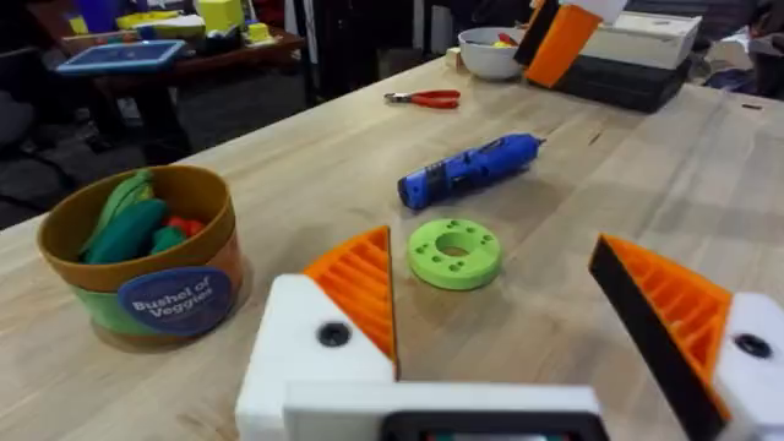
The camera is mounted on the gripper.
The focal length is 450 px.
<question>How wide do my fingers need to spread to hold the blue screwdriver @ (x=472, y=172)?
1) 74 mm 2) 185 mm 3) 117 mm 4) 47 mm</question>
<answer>4)</answer>
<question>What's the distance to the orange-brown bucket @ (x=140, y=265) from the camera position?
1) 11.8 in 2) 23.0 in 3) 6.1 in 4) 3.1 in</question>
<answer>1)</answer>
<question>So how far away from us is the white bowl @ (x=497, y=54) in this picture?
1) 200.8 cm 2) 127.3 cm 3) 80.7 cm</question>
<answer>3)</answer>
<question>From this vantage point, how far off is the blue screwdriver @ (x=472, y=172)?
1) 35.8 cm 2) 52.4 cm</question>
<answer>2)</answer>
